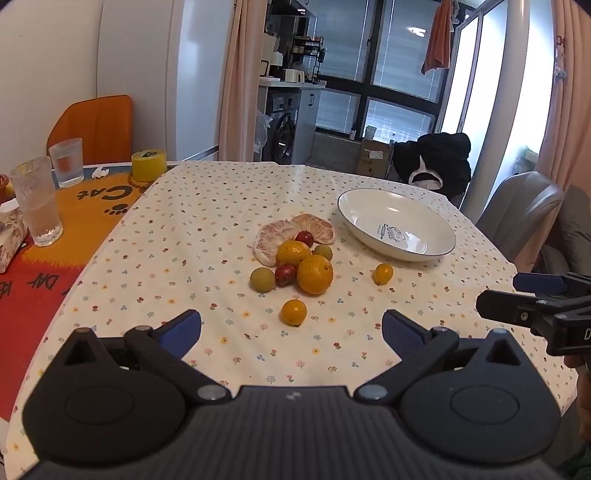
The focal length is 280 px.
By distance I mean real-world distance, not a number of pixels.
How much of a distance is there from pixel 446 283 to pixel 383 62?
2.81 meters

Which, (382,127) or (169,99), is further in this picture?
(382,127)

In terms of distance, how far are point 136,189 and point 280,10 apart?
2.24 m

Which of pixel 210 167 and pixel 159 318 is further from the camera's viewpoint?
pixel 210 167

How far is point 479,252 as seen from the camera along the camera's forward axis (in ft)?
1.46

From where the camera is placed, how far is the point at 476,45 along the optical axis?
1245 millimetres

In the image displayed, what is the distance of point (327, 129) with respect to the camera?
9.343ft

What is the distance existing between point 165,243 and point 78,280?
0.430 ft

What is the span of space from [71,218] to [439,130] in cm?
288.3

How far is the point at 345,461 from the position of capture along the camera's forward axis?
0.04 meters

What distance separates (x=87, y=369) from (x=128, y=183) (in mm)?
553

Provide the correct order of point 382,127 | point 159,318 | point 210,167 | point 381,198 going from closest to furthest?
point 159,318 < point 381,198 < point 210,167 < point 382,127

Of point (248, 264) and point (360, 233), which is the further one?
point (360, 233)

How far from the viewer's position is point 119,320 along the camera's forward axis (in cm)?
23.6

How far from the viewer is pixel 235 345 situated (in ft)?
0.78

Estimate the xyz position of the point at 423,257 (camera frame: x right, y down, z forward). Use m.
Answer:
(0.181, 0.015, 0.352)

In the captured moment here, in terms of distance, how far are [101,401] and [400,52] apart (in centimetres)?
312.0

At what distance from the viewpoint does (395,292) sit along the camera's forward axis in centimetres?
33.3

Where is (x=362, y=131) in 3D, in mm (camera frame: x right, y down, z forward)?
(755, -1240, 2717)

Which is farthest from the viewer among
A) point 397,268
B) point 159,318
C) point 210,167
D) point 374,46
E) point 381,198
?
point 374,46

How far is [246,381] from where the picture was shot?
211 millimetres

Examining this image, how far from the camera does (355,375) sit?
22.9 cm

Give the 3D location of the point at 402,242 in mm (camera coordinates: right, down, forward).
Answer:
(180, -6, 425)
